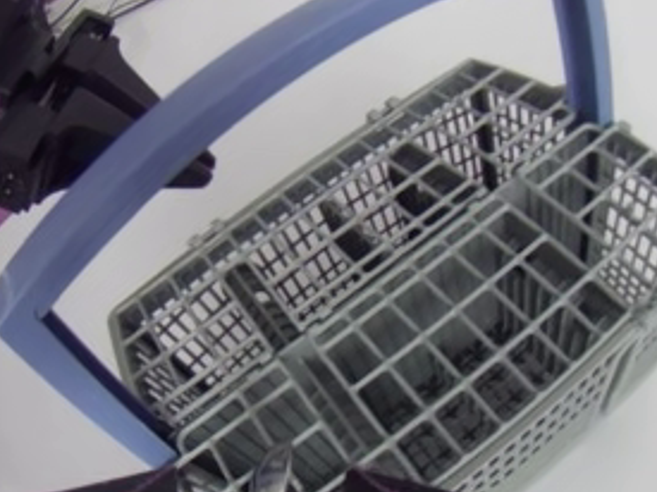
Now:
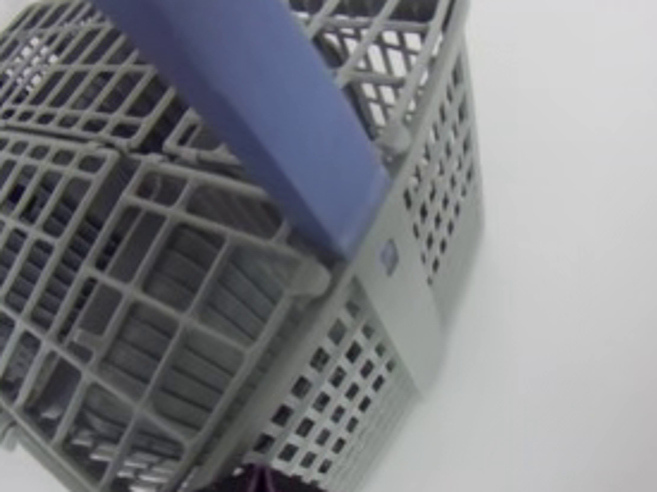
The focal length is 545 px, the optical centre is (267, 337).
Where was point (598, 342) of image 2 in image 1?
out of view
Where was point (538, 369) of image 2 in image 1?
out of view
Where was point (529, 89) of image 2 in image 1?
out of view
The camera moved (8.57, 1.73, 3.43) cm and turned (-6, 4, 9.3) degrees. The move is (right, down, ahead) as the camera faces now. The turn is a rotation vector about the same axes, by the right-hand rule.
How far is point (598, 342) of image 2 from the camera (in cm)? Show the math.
Same point in image 1: out of view, so can't triangulate
Depth ≈ 17.8 cm
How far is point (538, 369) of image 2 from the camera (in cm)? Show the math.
Same point in image 1: out of view, so can't triangulate
Depth ≈ 18.5 cm
